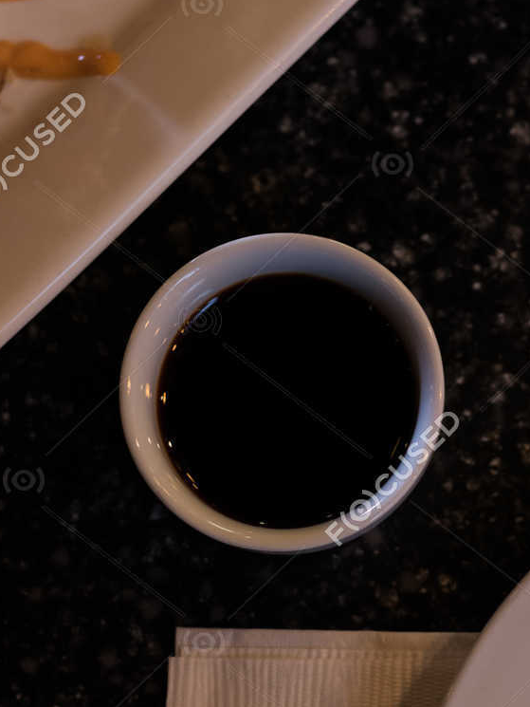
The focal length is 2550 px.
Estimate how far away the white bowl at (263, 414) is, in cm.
54.2
